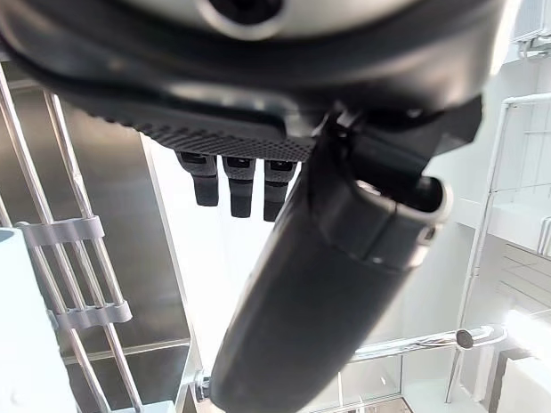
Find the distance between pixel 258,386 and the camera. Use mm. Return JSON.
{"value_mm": 75}
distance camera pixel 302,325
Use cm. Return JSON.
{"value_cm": 6.4}
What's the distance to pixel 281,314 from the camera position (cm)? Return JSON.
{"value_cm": 6.4}
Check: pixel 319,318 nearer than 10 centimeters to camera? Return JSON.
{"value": true}
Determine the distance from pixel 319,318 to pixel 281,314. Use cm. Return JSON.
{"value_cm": 0.9}
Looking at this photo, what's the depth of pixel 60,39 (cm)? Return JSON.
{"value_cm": 4.2}
